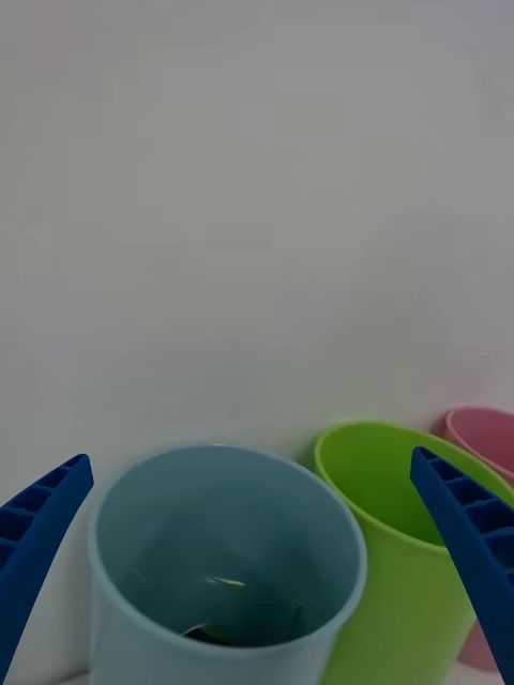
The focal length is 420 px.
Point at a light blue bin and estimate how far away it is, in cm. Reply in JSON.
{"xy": [275, 564], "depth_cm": 33.5}
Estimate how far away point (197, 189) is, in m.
0.268
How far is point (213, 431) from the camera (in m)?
0.337
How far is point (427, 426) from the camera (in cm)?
47.0
